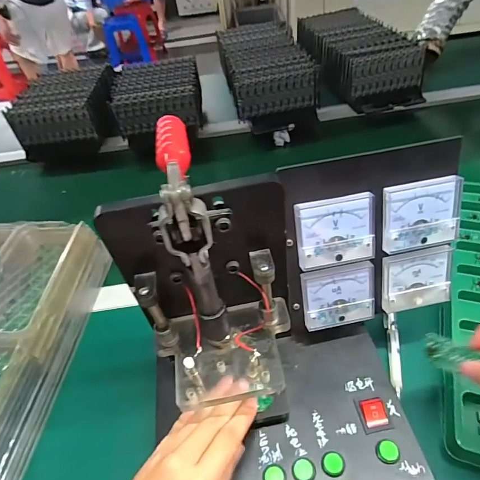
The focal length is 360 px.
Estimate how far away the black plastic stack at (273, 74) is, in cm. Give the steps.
Endpoints: (256, 23), (256, 125)
Real size ≈ 23.9 cm
Size in the image = 125 − 23 = 102 px
Depth = focal length × real size / size in the image = 360 × 23.9 / 102 = 84.4 cm
